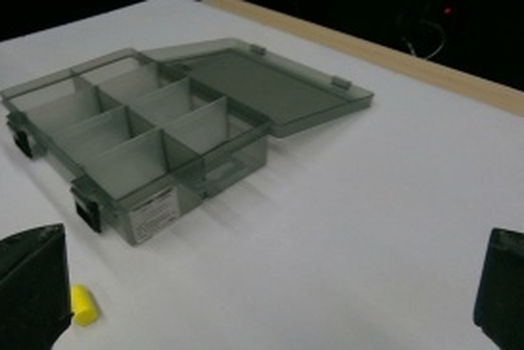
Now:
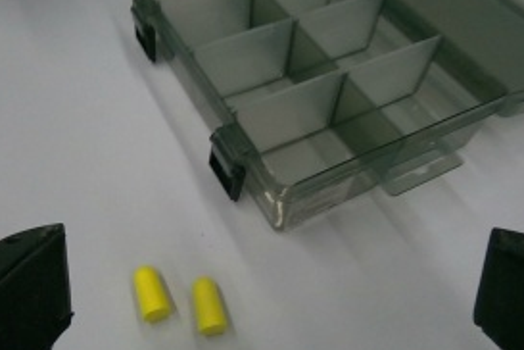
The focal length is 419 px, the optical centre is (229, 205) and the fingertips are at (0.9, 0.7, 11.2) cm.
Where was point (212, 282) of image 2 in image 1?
[85, 289]
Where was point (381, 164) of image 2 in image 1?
[194, 179]
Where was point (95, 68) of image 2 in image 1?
out of view
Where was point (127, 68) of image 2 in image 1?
[11, 167]
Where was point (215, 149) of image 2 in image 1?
[75, 197]
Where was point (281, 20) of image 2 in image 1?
[115, 107]
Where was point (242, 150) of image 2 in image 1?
[91, 190]
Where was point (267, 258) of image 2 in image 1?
[128, 265]
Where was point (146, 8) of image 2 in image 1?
[17, 119]
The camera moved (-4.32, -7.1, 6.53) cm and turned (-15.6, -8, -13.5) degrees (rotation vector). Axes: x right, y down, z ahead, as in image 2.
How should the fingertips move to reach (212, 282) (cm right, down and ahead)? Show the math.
In image 1: (85, 289)
Lens distortion: small
Without the rotation = (85, 289) rotated by (15.6, 8, 13.5) degrees = (147, 146)
Parallax in y = 146 − 282 = -136 px
Pixels from centre = 146 − 205 = -59 px
Depth = (focal length × move down − pixels from centre × move ahead) ÷ parallax = (419 × (-7.1) − (-59) × 6.53) ÷ (-136) = (-2974.9 − (-385.27)) ÷ (-136) = -2589.63 ÷ (-136) = 19.0 cm
Right of the camera = (x − centre x) × depth ÷ focal length = (212 − 229) × 19.0 ÷ 419 = -0.8 cm
Down from the camera = (y − centre y) × depth ÷ focal length = (282 − 205) × 19.0 ÷ 419 = 3.5 cm
Offset = (right, down, depth) − fingertips = (-0.8, 3.5, 19.0) − (0.9, 0.7, 11.2) = (-1.7, 2.8, 7.8) cm
Would the fingertips close on that exact spot? no
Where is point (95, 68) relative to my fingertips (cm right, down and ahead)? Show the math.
In image 1: out of view, so can't triangulate
Depth by eye ≈ 27.0 cm
Right of the camera = (x − centre x) × depth ÷ focal length = (95 − 229) × 27.0 ÷ 419 = -8.6 cm
Down from the camera = (y − centre y) × depth ÷ focal length = (68 − 205) × 27.0 ÷ 419 = -8.8 cm
Offset = (right, down, depth) − fingertips = (-8.6, -8.8, 27.0) − (0.9, 0.7, 11.2) = (-9.5, -9.5, 15.8) cm
Would the fingertips close on that exact spot? no
